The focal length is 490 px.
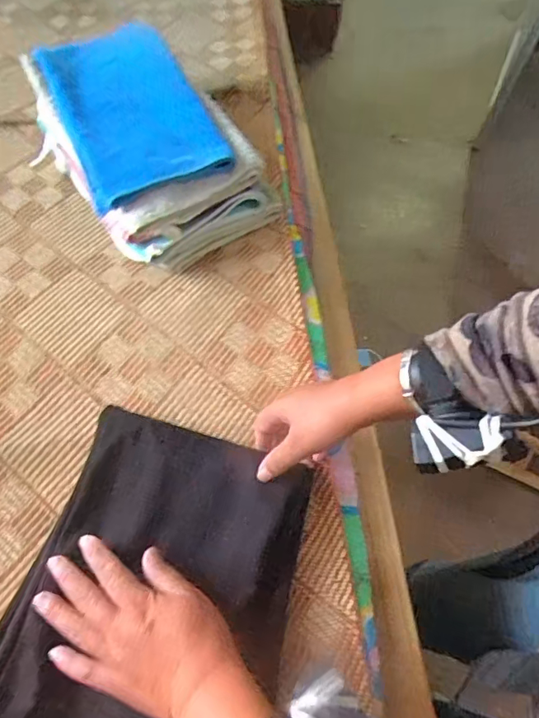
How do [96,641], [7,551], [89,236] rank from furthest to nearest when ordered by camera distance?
[89,236]
[7,551]
[96,641]

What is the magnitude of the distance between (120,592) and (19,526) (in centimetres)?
15.2

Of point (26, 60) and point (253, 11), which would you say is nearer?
point (26, 60)

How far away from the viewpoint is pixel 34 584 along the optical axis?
413 millimetres

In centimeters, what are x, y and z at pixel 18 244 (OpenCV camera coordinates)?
(-31.0, -14.1, 60.6)

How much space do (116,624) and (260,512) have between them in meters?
0.154

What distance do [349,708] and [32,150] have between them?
75.3 centimetres

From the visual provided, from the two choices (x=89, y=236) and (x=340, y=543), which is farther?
(x=89, y=236)

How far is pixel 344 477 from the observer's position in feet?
1.598

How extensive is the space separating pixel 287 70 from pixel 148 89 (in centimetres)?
35.2

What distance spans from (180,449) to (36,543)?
15.8cm

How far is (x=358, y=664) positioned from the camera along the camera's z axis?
1.343 feet

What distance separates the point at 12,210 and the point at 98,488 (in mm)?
409

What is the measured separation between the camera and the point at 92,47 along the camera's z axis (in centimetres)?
63.0

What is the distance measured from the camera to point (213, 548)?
449 millimetres

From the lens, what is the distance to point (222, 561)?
1.459 feet

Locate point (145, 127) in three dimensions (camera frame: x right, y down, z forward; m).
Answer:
(-0.144, -0.269, 0.569)

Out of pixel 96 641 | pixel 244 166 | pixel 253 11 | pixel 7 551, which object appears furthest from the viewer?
pixel 253 11

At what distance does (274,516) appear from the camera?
18.16 inches

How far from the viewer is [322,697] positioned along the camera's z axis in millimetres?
307

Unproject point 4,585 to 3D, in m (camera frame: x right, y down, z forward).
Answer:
(-0.237, 0.202, 0.438)

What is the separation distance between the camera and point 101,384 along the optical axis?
52.6cm

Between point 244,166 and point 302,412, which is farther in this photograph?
point 244,166
